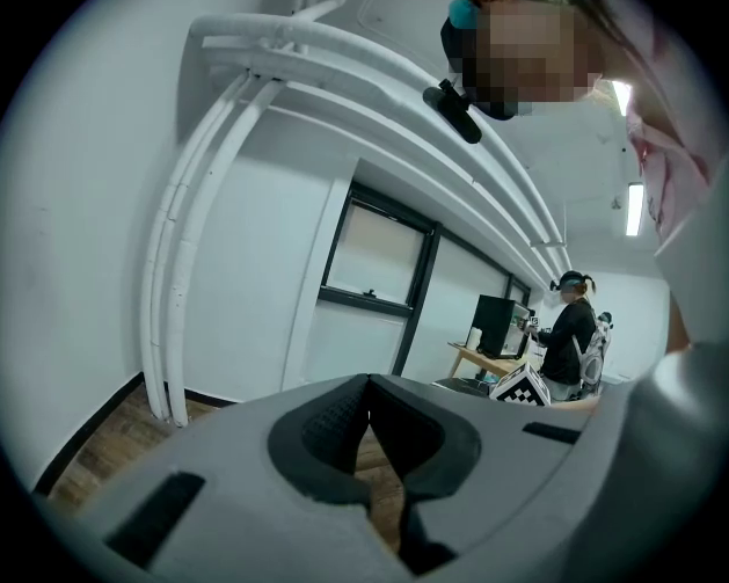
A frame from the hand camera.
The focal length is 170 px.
Judging by depth only, is point (319, 374) nearer to the viewer than point (271, 257)? Write 1 for yes and 0 for no. -> 0
Point (220, 369) is how far from the camera? (Unit: cm) Reply in plain English. -> Its depth is about 82.0 cm.
Where along the depth axis is point (432, 195), counting from the camera? (Unit: cm) Reply in plain English. -> Close to 116.9 cm.
Which one is more in the foreground, point (425, 195) or point (213, 220)? Reply in plain English. -> Point (213, 220) is closest.
Does point (493, 322) fall at a range of less than 280 cm from the camera? Write 1 for yes and 0 for no. -> 1
